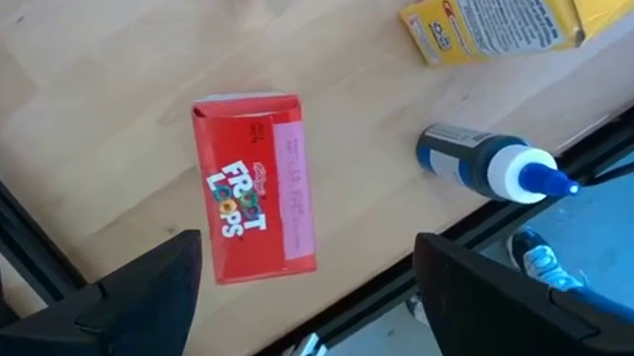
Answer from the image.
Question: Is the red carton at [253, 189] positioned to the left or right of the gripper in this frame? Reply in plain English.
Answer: To bring the tool in line with the red carton at [253, 189], nudge it left.

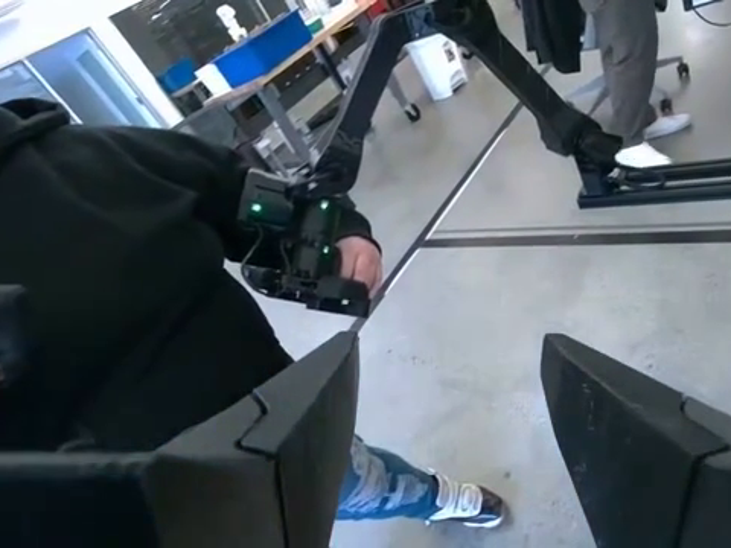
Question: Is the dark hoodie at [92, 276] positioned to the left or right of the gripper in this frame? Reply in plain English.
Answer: To bring the tool in line with the dark hoodie at [92, 276], nudge it left.

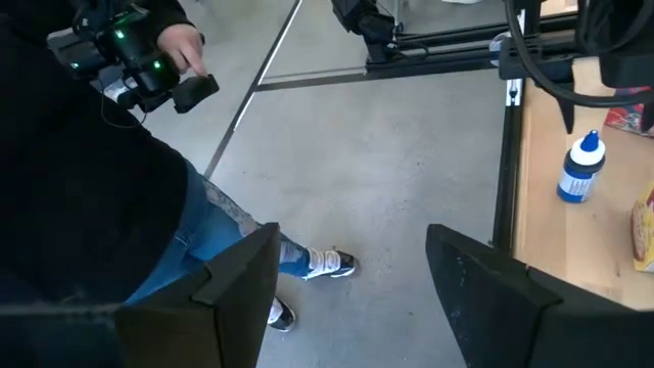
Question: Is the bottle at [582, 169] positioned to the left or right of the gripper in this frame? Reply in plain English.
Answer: To bring the tool in line with the bottle at [582, 169], nudge it right.

